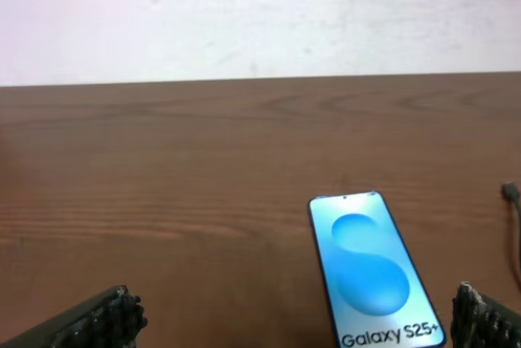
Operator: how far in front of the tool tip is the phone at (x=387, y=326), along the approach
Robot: About 0.098 m
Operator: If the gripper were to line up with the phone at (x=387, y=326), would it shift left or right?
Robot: Right
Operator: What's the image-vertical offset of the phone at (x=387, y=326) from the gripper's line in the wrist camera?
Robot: Down 0.116 m
